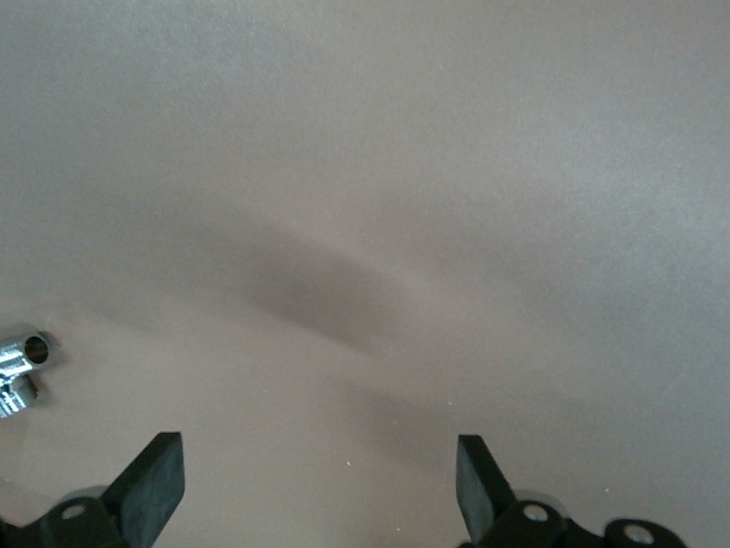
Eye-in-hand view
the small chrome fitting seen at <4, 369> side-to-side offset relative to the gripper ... 16.1cm left
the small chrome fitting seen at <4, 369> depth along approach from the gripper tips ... 6.6cm
